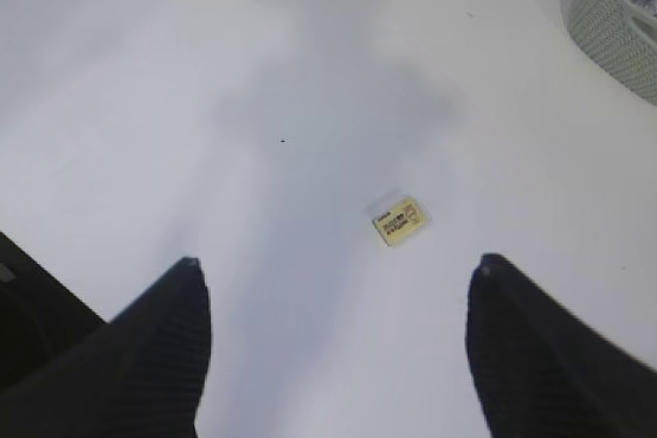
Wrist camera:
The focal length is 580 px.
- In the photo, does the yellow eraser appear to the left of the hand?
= No
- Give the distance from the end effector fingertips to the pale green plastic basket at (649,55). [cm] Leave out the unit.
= 35
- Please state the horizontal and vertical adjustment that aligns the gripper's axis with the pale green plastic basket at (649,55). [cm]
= right 21; down 3
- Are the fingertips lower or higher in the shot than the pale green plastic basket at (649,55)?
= Lower
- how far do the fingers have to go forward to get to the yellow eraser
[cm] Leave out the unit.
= 25
